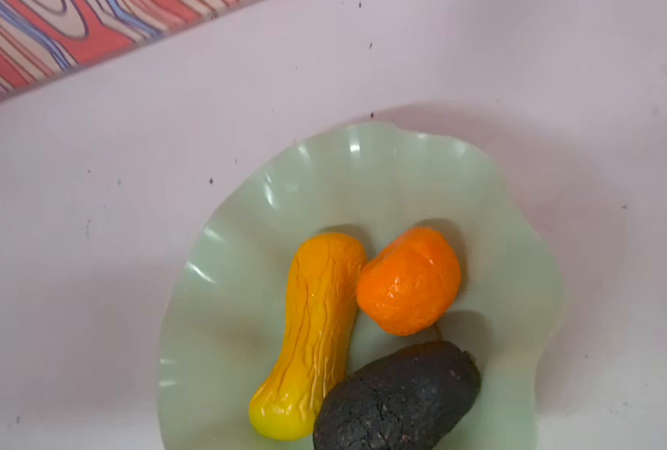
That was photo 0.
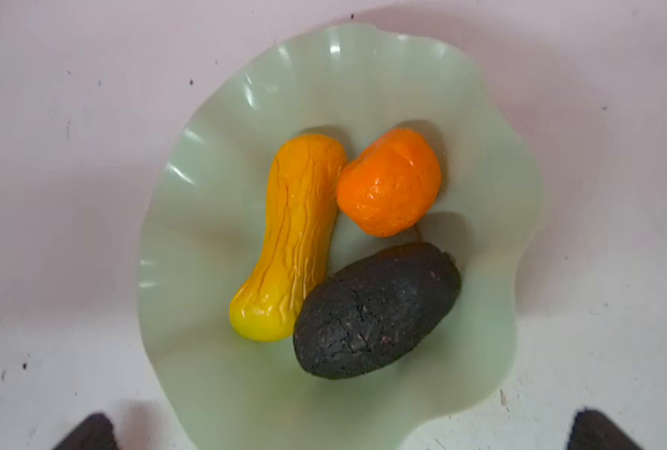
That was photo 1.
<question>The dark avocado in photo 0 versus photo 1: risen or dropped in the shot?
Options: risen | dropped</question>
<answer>dropped</answer>
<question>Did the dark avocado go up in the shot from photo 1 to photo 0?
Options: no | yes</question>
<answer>no</answer>
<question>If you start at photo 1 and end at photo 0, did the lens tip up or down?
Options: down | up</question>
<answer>up</answer>
